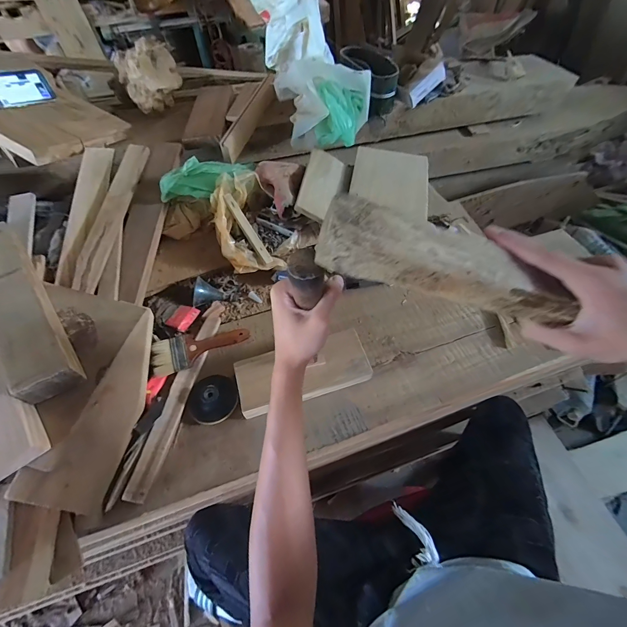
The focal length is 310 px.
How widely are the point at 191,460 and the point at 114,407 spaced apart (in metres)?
0.151

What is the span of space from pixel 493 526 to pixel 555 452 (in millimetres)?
708

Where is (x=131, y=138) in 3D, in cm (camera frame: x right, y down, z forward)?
(-53.5, -51.5, 90.2)

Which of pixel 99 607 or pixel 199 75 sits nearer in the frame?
pixel 99 607

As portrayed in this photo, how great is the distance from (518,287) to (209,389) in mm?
487

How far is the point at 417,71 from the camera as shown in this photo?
3.006ft

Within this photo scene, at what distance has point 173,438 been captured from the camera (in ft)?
1.732

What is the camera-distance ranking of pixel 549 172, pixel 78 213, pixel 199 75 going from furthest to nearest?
pixel 549 172 > pixel 199 75 > pixel 78 213

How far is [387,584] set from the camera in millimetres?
470

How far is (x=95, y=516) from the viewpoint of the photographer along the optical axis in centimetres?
45.8

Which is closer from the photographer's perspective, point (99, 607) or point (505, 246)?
point (505, 246)

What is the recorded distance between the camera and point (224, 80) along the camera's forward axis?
114.5cm

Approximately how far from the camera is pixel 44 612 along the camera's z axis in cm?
87.7

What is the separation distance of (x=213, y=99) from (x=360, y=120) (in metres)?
0.496

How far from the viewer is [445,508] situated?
0.569 meters

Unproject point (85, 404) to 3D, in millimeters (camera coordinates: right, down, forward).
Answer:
(-339, 135, 457)

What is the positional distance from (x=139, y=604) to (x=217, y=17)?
2689 mm

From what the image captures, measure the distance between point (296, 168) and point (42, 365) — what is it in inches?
24.70

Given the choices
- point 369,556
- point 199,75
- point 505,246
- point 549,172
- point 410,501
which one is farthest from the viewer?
point 549,172

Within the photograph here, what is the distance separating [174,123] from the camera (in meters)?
1.021

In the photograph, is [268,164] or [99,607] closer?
[268,164]

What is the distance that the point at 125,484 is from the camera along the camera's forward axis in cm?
47.6

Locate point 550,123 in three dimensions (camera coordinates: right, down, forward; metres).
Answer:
(0.874, -0.700, 1.131)
